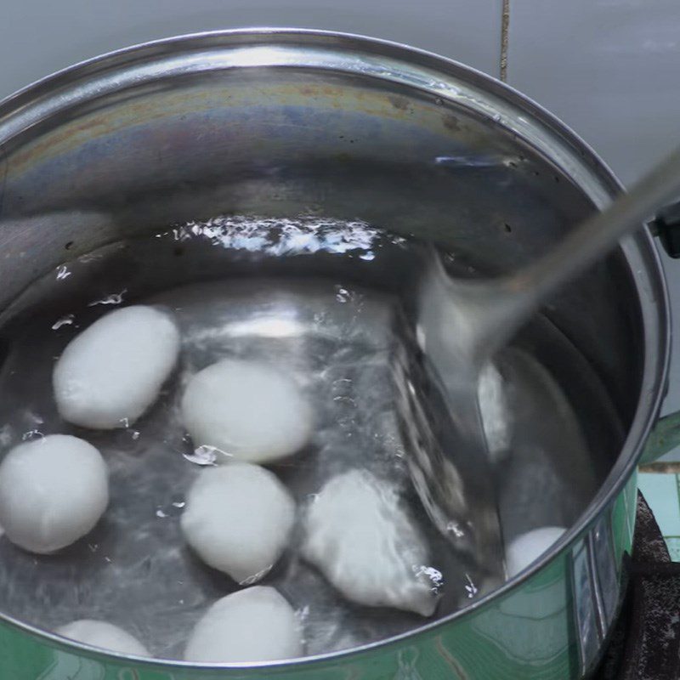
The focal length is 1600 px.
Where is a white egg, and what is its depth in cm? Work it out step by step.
Position in the image: (369, 545)
Edge pixels: (323, 487), (425, 614)
Apparent span = sqrt((425 - 323)**2 + (614 - 487)**2) = 163 px
Real span ~ 5.6 cm
Distance from the camera = focal length * real span / apparent span = 1600 * 5.6 / 163 = 55.0 cm
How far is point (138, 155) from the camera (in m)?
0.599
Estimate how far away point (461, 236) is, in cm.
62.9
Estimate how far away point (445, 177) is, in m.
0.603
